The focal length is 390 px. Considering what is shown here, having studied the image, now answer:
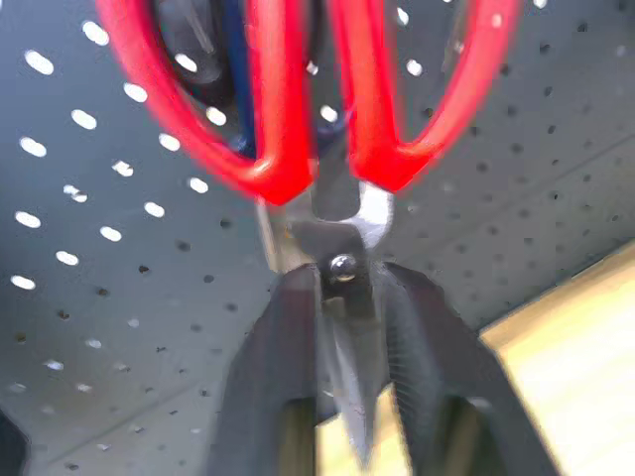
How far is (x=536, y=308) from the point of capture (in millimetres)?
277

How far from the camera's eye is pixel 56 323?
197 millimetres

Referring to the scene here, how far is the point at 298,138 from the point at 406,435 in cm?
6.4

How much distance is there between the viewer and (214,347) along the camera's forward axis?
23.6 centimetres

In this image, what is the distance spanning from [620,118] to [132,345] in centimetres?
31.2

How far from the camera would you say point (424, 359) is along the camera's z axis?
65 mm

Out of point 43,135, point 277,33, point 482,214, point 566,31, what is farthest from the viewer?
point 482,214

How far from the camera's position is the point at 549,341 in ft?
0.843

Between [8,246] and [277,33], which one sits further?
[8,246]

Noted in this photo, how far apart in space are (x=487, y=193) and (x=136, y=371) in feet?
0.756

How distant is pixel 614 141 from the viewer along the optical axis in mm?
236

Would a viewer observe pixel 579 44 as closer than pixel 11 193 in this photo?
No

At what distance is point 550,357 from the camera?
249mm

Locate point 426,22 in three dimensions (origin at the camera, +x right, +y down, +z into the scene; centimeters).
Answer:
(4.8, -9.7, 17.2)

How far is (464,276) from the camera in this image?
25.4 centimetres

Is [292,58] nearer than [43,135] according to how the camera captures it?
Yes

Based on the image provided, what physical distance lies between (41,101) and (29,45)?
0.019 m

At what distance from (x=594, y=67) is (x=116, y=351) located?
0.304m

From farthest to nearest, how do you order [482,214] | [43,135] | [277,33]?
[482,214] → [43,135] → [277,33]

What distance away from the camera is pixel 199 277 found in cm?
20.6

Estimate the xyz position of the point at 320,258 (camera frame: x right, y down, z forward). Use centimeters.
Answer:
(0.1, 0.5, 10.3)

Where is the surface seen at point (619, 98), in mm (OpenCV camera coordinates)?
(173, -81, 221)

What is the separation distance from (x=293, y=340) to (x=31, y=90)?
14.9 centimetres
